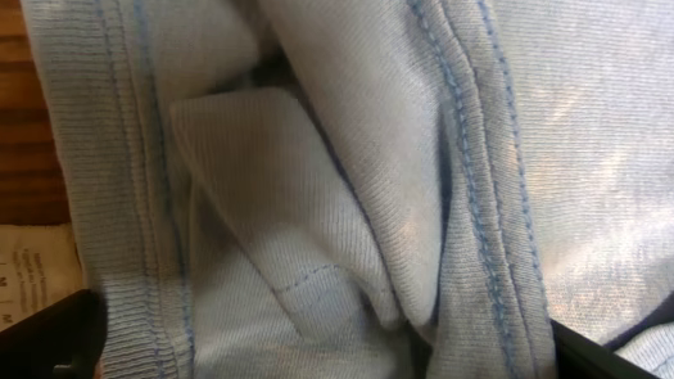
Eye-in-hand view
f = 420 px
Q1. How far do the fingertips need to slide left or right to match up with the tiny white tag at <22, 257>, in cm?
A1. left: 6.1

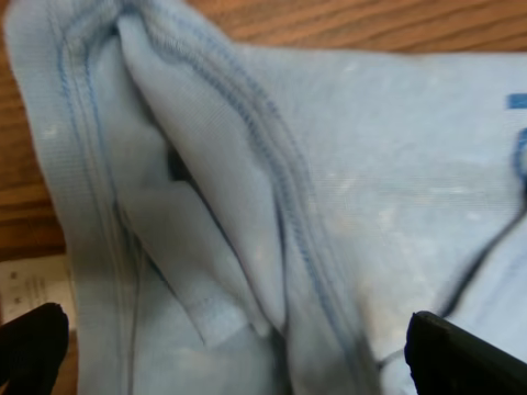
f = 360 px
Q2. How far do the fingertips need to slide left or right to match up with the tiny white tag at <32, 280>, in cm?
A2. left: 6.9

